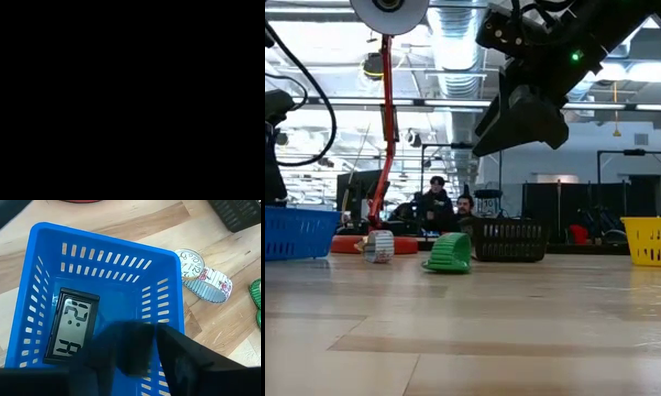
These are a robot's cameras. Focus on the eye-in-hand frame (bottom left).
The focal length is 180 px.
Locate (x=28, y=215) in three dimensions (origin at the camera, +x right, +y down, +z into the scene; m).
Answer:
(-0.101, -0.081, 0.168)

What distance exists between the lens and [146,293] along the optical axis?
0.171 metres

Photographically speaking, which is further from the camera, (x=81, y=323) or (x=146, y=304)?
(x=146, y=304)

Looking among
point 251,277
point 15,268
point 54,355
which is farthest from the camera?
point 251,277

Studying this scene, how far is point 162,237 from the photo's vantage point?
0.224 metres

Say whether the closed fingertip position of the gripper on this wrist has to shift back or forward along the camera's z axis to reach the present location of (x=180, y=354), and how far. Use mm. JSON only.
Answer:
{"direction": "back", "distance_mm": 36}

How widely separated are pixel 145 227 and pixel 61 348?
16.9cm

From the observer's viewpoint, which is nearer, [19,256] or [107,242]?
[107,242]

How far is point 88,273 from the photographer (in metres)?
0.161

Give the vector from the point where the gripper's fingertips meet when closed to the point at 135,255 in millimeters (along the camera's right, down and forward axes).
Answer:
(-1, -54, 31)

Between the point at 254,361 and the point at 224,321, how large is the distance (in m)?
0.066

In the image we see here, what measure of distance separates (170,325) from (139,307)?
0.048 metres

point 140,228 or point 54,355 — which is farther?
point 140,228

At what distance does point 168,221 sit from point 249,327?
181 mm

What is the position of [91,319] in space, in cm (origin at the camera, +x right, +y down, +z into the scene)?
(-3.3, 1.8, 14.4)

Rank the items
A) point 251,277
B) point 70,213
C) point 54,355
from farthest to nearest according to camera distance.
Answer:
1. point 251,277
2. point 70,213
3. point 54,355

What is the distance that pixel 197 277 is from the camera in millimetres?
193

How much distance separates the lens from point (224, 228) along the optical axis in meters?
0.275

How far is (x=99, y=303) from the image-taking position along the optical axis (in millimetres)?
172

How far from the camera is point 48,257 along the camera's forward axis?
0.133 meters

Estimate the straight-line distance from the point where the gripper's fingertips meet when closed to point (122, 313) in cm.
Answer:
7.0

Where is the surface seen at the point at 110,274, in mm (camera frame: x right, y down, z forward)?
(-19, -22, 164)

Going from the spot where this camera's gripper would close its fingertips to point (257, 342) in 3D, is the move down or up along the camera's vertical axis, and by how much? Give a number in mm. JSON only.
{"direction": "down", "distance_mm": 41}

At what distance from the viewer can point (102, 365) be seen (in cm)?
6.1

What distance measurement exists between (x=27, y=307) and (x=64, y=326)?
4.1 centimetres

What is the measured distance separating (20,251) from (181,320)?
154 millimetres

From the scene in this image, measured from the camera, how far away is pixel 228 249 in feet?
0.875
